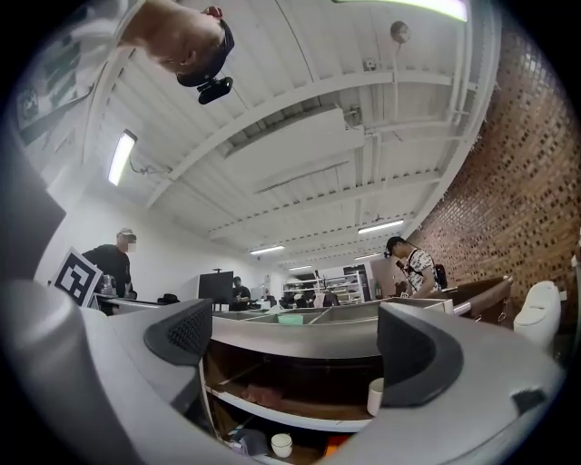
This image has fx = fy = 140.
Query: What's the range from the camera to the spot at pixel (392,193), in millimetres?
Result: ~2693 mm.
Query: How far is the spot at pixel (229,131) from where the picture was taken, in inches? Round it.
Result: ~49 in.
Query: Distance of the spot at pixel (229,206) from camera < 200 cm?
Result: No.
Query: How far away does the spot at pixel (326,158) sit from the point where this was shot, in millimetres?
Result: ~1615 mm.
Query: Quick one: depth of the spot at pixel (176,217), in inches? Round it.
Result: ~112 in.
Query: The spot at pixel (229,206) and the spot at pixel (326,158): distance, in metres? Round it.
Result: ~2.17 m.
